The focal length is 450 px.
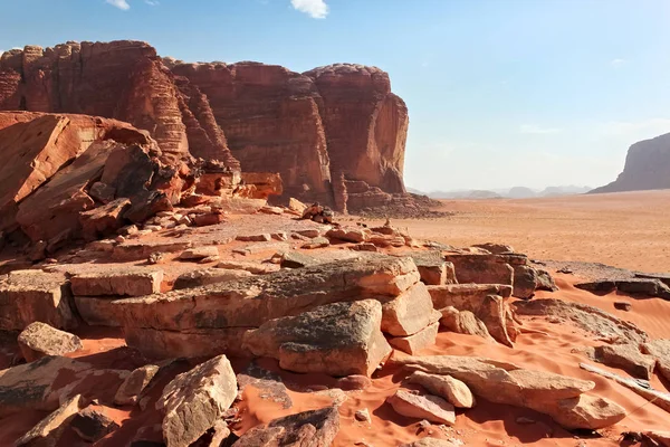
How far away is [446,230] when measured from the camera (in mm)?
30719

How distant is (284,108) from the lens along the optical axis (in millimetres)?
40906

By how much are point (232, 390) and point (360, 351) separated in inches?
39.7

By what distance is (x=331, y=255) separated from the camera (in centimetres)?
766

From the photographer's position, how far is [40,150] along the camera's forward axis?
40.9ft

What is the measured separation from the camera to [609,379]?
13.5 ft

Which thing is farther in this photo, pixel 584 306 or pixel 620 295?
pixel 620 295

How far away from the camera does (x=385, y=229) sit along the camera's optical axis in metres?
11.3

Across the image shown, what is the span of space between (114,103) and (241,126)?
11.2 meters

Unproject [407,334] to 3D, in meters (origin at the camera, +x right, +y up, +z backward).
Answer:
(0.68, -1.05, -4.23)

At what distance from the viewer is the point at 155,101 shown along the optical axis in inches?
1190

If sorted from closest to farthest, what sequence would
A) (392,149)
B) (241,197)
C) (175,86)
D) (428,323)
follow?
1. (428,323)
2. (241,197)
3. (175,86)
4. (392,149)

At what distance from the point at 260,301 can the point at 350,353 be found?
121 centimetres

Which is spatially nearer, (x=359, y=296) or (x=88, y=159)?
(x=359, y=296)

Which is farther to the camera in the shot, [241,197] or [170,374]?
[241,197]

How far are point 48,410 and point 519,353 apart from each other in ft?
14.7

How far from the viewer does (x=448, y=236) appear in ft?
87.1

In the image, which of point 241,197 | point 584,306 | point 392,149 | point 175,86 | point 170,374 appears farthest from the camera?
point 392,149

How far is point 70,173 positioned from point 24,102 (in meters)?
24.4

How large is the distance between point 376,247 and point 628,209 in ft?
191

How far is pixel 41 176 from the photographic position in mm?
12242

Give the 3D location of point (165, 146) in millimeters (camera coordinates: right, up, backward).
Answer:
(-11116, 5026, -29531)

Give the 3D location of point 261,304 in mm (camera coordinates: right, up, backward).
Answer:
(-713, -790, -4383)
